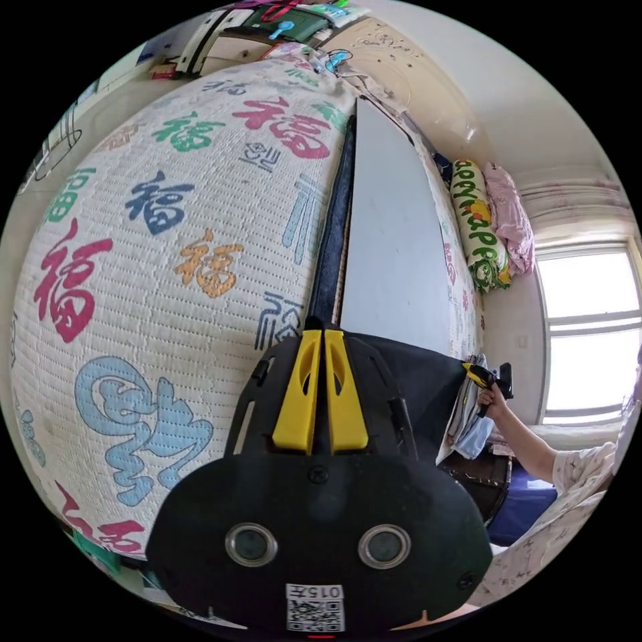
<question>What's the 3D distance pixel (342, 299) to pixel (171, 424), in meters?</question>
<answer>0.325</answer>
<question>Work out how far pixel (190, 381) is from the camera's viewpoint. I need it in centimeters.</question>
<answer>18.8</answer>
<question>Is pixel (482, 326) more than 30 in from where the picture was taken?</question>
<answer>yep</answer>
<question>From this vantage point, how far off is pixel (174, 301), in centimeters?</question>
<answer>18.0</answer>
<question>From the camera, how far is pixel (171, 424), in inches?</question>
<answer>6.5</answer>
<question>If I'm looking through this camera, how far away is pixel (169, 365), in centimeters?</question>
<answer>17.4</answer>
